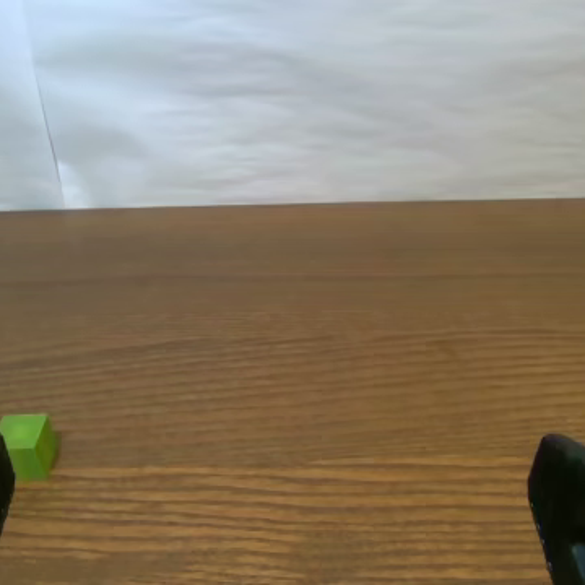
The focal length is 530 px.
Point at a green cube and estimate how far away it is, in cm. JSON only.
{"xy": [26, 429], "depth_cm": 30.4}
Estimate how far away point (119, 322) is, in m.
0.437
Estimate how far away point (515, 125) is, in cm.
59.4
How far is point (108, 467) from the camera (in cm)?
31.1
